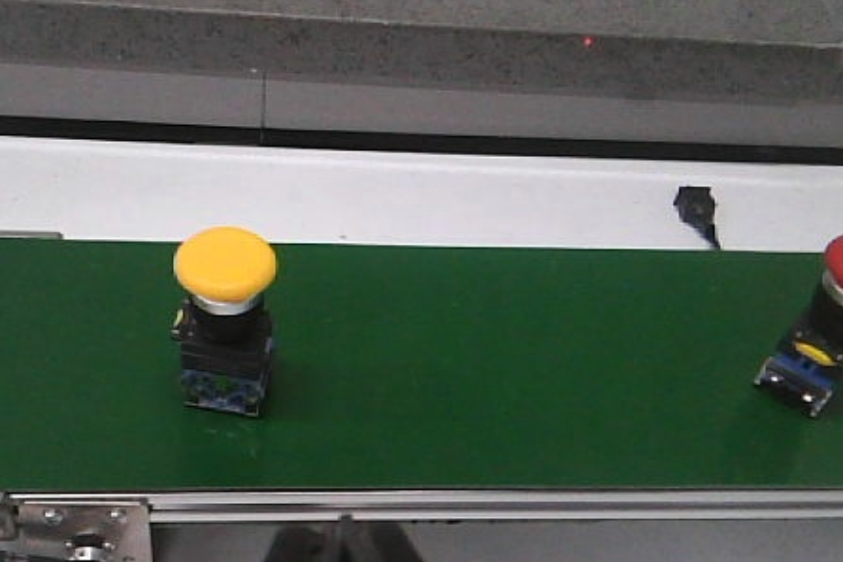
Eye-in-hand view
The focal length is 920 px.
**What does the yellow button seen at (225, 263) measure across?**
Around 3.7 centimetres

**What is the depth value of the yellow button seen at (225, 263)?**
Around 33.4 centimetres

